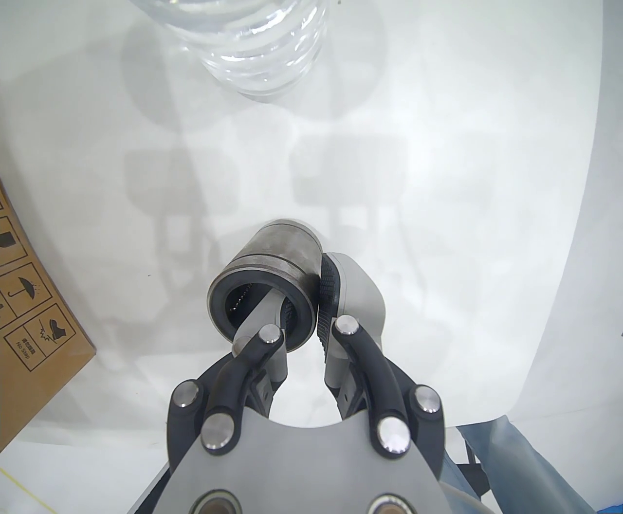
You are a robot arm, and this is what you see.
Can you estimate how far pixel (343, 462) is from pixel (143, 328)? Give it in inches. About 8.5 in
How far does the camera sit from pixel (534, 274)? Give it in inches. About 7.0 in
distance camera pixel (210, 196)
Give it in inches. About 6.4 in
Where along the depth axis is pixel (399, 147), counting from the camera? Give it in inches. About 5.7 in
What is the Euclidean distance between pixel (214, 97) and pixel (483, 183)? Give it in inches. About 7.2 in
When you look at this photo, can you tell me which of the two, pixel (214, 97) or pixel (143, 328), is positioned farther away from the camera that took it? Pixel (143, 328)
